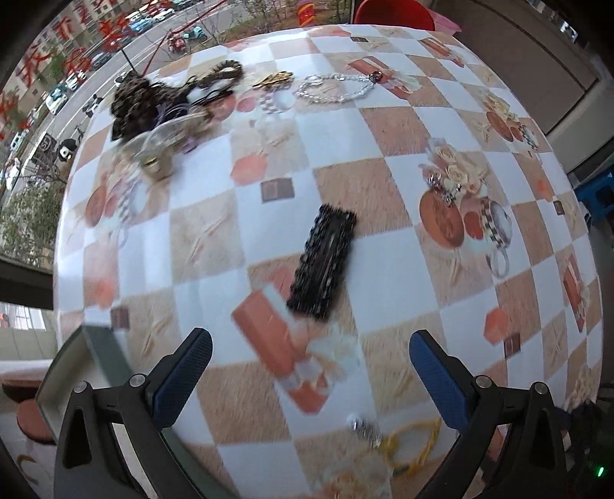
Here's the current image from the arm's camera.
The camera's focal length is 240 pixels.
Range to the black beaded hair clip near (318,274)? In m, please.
Maybe 0.16 m.
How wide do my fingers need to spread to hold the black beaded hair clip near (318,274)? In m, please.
About 0.03 m.
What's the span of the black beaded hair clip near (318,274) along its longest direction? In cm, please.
It measures roughly 8 cm.
